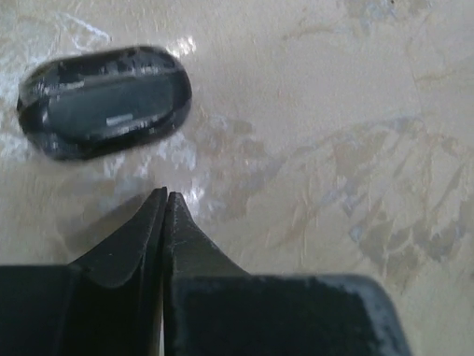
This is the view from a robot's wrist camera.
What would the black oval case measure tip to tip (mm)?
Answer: 64 millimetres
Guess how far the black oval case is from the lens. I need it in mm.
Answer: 129 millimetres
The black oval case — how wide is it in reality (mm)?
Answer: 36 millimetres
